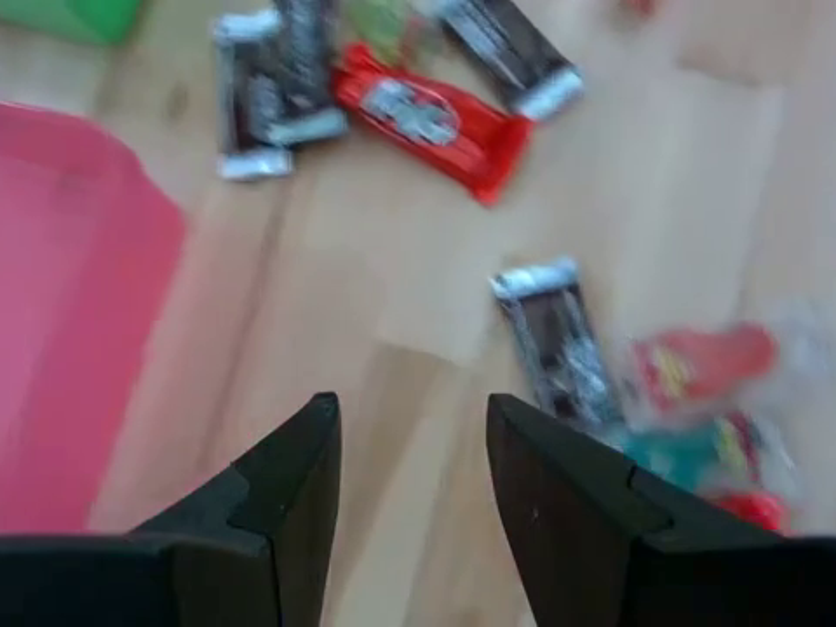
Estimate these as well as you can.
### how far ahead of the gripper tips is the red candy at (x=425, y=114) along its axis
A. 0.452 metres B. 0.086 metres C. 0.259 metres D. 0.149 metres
D

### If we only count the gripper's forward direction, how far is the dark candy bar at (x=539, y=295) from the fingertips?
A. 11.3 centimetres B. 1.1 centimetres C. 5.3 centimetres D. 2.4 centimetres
A

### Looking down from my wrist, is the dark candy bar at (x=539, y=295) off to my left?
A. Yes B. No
B

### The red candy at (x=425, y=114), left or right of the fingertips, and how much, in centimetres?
Right 1.5 centimetres.

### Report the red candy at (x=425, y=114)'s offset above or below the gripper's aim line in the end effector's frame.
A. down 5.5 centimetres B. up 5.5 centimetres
B

